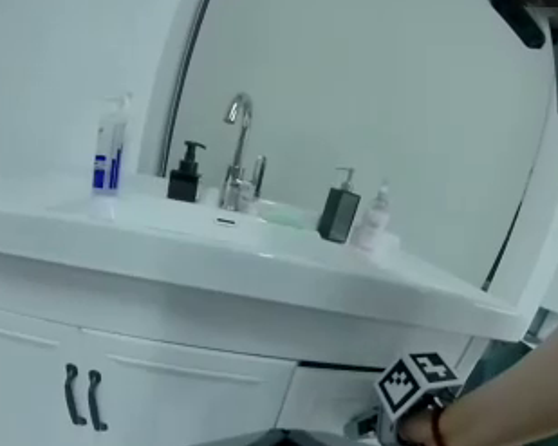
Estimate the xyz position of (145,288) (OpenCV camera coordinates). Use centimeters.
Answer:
(-15.3, 6.8, 28.7)

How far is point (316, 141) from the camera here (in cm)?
96.1

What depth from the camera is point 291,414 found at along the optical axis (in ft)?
1.14

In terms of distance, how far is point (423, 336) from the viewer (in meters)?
0.34

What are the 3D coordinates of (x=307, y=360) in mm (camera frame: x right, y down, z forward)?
(39, 184, 333)

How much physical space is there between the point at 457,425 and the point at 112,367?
0.42 m

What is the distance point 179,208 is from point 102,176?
21.1 cm

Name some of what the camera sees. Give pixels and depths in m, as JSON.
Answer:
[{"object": "faucet", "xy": [237, 163], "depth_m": 0.675}, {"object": "drawer", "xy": [327, 399], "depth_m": 0.351}]

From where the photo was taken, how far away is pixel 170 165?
0.90 m

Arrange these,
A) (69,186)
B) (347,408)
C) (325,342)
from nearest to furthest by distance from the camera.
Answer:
(325,342) < (347,408) < (69,186)

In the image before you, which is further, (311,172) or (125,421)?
(311,172)

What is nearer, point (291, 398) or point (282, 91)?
point (291, 398)

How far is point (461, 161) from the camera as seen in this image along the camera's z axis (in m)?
1.04

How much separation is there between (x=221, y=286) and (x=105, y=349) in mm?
194

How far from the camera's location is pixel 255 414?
0.34m

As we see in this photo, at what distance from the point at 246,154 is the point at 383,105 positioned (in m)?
0.52

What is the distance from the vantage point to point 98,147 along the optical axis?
1.902ft

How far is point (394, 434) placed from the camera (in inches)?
9.60
